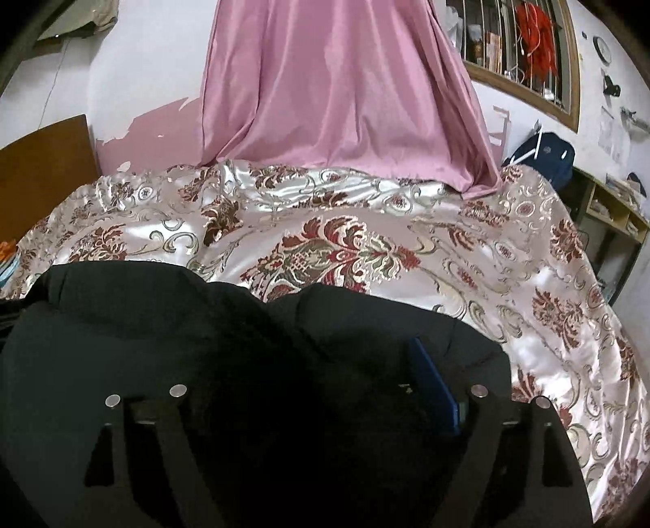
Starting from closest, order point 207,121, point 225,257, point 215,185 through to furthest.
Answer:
point 225,257 → point 215,185 → point 207,121

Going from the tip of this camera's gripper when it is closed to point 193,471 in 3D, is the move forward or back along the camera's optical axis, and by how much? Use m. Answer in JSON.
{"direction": "back", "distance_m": 0.093}

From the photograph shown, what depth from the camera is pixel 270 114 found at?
75.9 cm

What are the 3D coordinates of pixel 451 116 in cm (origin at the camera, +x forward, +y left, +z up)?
(67.2, -43.8, 55.8)

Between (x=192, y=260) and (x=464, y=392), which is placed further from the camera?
(x=192, y=260)

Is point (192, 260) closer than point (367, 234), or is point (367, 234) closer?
point (367, 234)

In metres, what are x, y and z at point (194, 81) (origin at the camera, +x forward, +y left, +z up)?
(0.718, 0.568, 0.835)

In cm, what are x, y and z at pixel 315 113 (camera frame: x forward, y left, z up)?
(80.1, 4.0, 60.9)

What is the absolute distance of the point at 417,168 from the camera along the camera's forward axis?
78.0 centimetres

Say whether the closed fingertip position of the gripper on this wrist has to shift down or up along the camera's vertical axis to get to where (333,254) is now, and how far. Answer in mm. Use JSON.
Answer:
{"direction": "up", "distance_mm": 59}

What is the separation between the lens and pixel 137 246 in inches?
12.98

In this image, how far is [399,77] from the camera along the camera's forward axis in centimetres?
61.1

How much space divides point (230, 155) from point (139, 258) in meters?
0.718

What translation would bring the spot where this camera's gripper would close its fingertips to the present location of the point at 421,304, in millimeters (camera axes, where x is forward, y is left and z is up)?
(86, -85, 10)

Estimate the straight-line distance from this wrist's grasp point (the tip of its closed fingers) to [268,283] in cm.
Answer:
14.8

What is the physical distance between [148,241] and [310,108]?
0.752m

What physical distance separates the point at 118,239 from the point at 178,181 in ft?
1.398

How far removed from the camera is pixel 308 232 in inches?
12.10

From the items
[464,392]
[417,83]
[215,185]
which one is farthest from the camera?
[417,83]

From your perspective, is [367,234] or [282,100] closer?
[367,234]

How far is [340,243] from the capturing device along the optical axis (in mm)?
280

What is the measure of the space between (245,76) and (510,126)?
1117mm

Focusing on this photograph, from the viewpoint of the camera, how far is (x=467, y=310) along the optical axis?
0.219 meters

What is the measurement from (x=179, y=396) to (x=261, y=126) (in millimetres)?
959

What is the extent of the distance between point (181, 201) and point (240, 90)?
49.7cm

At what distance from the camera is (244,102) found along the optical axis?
736mm

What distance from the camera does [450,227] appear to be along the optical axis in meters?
0.417
